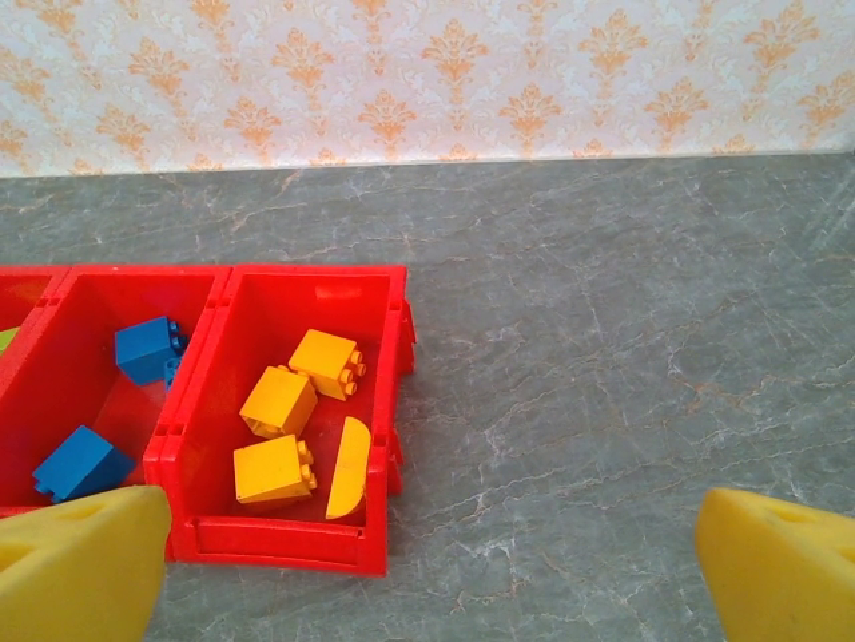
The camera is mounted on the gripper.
**Determine the axial distance between the fingertips and the blue brick at (x=87, y=464). In mm, please. Roughly is fine. Say it as you would aloud.**
One hundred eighty-two millimetres

**Question for the scene: gripper goes 100 millimetres ahead in its facing direction — is the red tray at (x=245, y=317) still beyond it? Yes or no?**
Yes

**Lateral shift needed to align the end effector with the blue brick at (x=87, y=464)? In mm, please. Roughly is fine. Say it as you would aloud.**
Left: two hundred seventeen millimetres

**Is the red tray at (x=245, y=317) right of the gripper or left of it?**
Left

